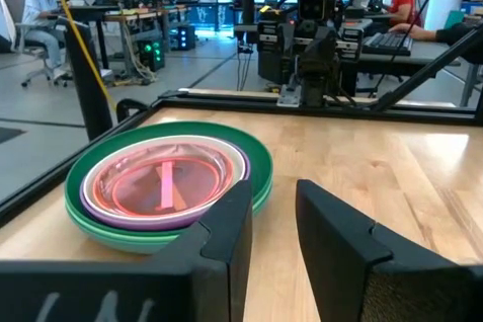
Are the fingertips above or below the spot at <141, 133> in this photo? Below.
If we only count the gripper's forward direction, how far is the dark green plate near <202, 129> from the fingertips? Approximately 39.0 cm.
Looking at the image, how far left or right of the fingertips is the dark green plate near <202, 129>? 7.6 cm to the left.
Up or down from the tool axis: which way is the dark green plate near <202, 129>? Down.
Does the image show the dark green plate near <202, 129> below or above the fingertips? Above.
